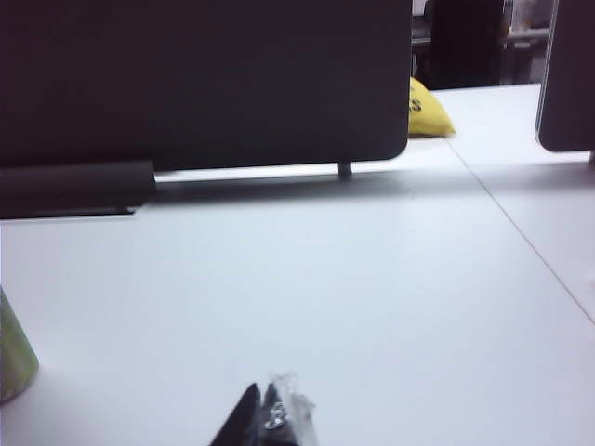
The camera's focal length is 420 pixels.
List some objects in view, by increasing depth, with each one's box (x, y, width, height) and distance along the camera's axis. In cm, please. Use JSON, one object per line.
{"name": "green cup", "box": [0, 287, 39, 117], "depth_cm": 32.1}
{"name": "black desk divider panel", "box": [536, 0, 59, 154], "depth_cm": 64.0}
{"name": "black desk divider panel", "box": [0, 0, 411, 190], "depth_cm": 64.8}
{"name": "black bar", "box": [0, 161, 155, 58], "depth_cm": 70.1}
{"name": "yellow bag", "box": [409, 77, 46, 59], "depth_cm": 88.6}
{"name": "black office chair", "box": [417, 0, 87, 89], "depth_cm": 355.1}

